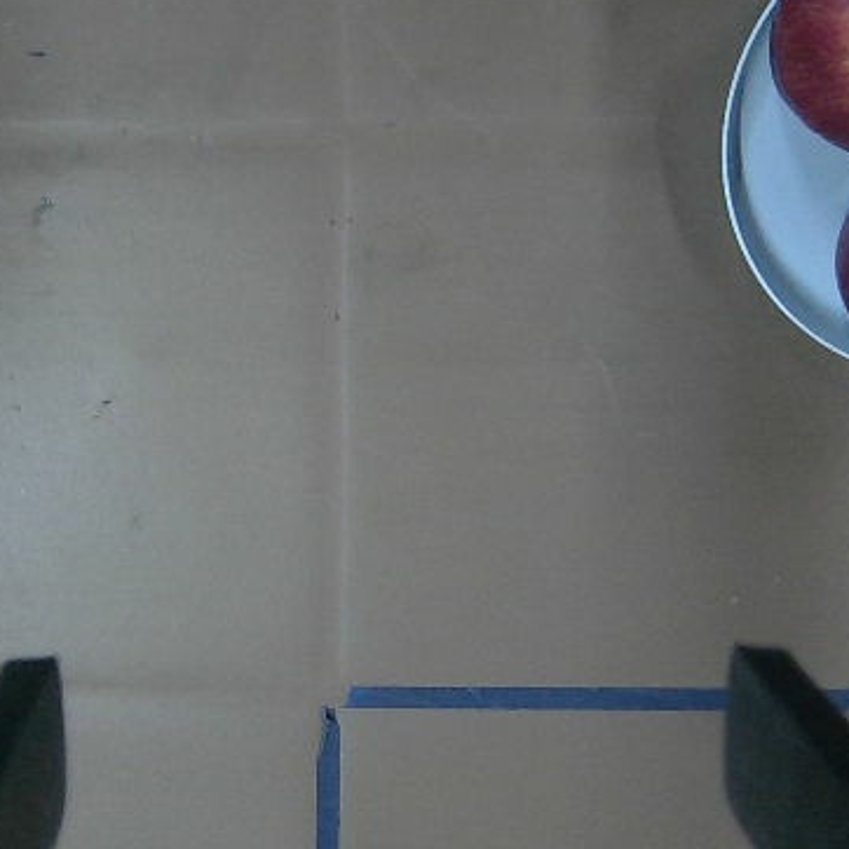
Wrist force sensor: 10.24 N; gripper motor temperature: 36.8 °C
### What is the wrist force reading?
The wrist force sensor reads 10.24 N.

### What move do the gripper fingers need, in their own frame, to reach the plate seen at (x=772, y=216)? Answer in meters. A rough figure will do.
Your fingertips get to the plate seen at (x=772, y=216) if you move the hand 0.16m right, 0.06m up and 0.26m forward.

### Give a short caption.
Gripper view of a taped work surface

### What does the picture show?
It shows a creased brownish surface seen from between two dark gripper fingers, with blue tape at the bottom and a partly visible plate of red fruit at the upper right.

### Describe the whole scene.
A flat, brownish-grey surface with creases and small dark marks fills most of the view. Part of a pale, rimmed plate holding red, apple-like fruit is at the upper right, and strips of blue tape form a corner at the bottom. Two dark gripper fingers show at the lower left and right edges.

